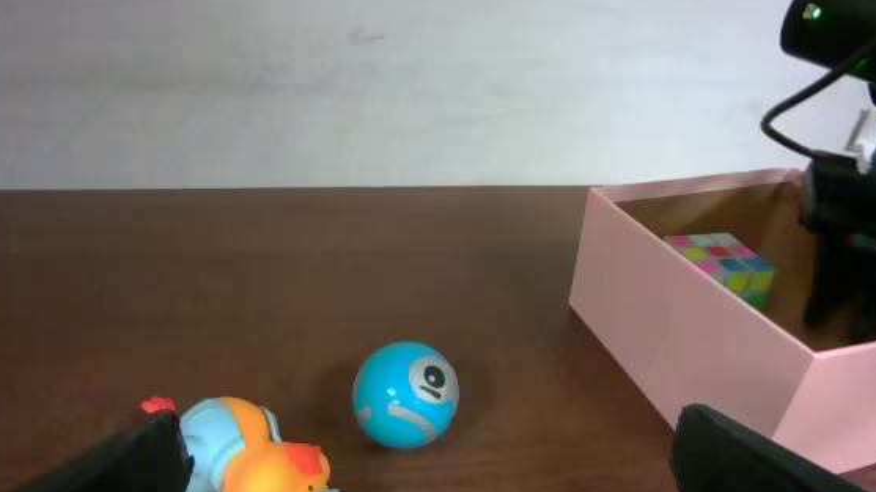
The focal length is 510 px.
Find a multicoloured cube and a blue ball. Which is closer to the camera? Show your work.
Multicoloured cube: at (722, 258), depth ≈ 36.5 cm
Blue ball: at (408, 381), depth ≈ 26.2 cm
Depths: 26.2 < 36.5
Closer to the camera: blue ball
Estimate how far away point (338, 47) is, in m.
0.538
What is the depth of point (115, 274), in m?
0.444
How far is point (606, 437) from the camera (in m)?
0.300
